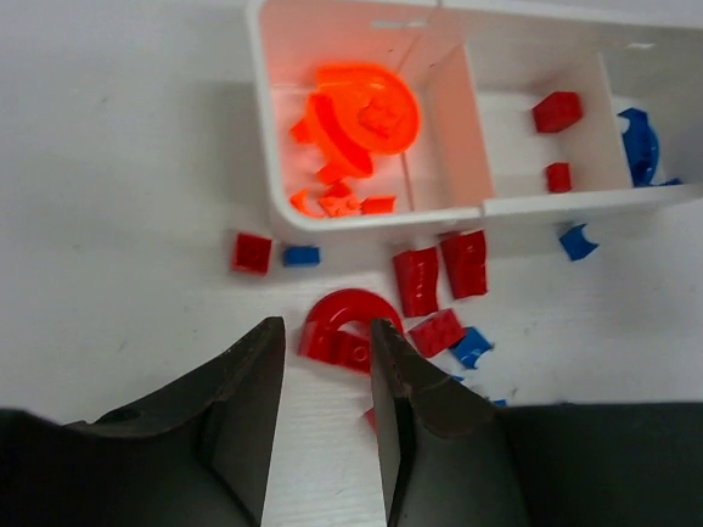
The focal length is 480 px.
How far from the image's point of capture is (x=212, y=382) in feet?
0.298

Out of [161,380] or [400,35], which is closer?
[161,380]

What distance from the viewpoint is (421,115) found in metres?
0.262

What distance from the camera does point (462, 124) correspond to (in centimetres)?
23.8

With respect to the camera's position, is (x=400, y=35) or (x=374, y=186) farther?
(x=374, y=186)

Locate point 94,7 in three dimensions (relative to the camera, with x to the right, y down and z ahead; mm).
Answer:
(-120, -119, 222)

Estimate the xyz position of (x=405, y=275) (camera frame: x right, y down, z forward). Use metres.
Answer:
(0.027, 0.006, 0.236)

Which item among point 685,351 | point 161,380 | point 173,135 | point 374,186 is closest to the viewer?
point 161,380

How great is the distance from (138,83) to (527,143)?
0.213 m

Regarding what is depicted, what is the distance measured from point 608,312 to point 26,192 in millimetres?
309

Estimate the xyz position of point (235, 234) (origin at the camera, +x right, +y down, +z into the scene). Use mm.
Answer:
(-54, -14, 222)

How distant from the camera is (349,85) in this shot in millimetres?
232

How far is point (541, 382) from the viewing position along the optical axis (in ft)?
0.851

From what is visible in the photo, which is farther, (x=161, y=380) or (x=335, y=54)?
(x=335, y=54)

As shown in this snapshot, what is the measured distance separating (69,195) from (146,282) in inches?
1.94

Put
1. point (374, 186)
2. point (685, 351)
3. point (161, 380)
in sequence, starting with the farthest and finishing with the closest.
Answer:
1. point (685, 351)
2. point (374, 186)
3. point (161, 380)

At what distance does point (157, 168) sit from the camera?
217 mm

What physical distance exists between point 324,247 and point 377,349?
0.117m

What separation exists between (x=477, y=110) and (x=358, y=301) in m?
0.107

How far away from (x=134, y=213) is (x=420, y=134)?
150mm

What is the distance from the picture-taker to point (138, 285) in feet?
0.672

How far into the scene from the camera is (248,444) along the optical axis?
0.098m

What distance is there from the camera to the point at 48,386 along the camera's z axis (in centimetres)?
18.7
